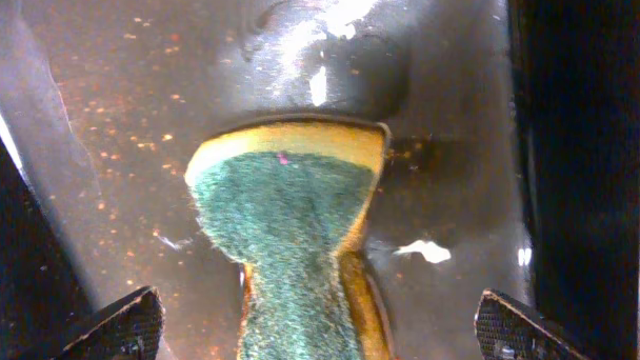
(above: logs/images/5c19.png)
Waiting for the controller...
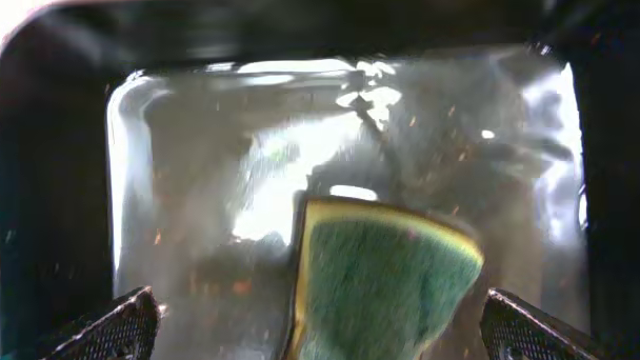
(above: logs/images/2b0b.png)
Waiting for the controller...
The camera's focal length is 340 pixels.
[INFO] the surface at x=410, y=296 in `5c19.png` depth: 12.5 centimetres.
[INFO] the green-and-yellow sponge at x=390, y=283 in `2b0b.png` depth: 11.0 centimetres.
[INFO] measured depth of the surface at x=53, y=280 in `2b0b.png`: 10.7 centimetres.
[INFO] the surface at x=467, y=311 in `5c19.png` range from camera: 12.4 centimetres.
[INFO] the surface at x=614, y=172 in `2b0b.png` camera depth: 10.8 centimetres.
